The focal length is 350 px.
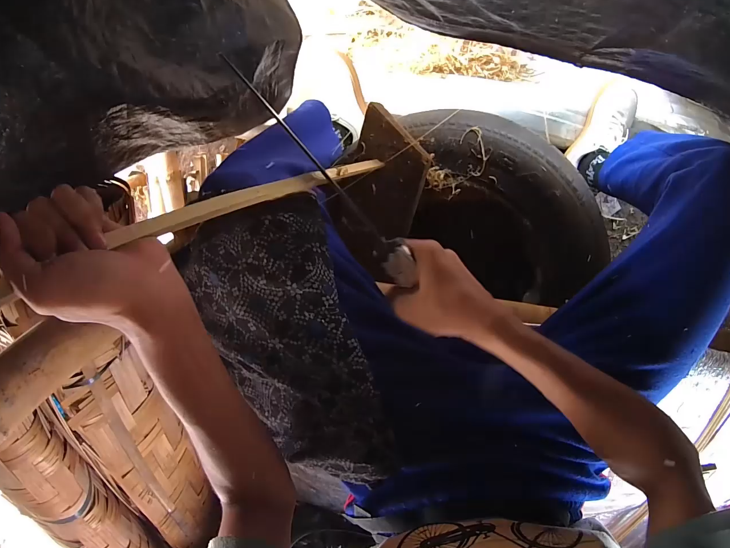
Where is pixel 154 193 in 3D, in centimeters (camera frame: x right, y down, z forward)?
(-77.7, -28.0, 109.6)

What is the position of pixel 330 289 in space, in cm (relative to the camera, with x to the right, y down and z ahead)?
(-3.3, 1.4, 33.3)

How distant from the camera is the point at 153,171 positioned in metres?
1.050

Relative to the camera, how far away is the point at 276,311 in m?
0.318

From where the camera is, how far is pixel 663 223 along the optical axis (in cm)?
27.4

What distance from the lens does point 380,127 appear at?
482 mm

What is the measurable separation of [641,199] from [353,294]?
0.437 metres

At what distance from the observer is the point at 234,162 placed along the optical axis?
435 millimetres

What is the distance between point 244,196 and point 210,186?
157 mm

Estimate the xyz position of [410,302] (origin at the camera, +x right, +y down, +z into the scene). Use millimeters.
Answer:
(41, 25, 310)

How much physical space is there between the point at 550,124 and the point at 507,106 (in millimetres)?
110

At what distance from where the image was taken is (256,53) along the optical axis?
1.507 ft

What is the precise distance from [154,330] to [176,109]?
1.255 feet

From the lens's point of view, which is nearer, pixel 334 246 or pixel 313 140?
pixel 334 246

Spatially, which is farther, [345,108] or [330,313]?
[345,108]

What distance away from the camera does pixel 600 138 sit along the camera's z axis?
21.88 inches

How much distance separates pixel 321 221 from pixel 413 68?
1.995ft

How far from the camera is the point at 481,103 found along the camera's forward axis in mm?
682

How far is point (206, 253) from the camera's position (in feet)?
1.126

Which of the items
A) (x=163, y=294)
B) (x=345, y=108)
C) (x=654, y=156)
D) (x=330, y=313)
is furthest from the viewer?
(x=345, y=108)

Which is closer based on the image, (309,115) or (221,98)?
(221,98)

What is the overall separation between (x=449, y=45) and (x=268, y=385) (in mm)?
790

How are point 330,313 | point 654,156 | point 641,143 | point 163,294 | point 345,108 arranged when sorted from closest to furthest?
point 163,294
point 330,313
point 654,156
point 641,143
point 345,108
